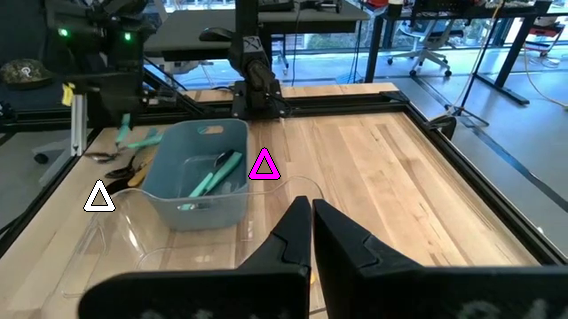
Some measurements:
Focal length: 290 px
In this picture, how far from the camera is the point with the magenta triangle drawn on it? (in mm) Approx. 557 mm
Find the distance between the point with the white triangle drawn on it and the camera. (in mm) Approx. 485 mm
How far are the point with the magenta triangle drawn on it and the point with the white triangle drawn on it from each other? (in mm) Approx. 290 mm
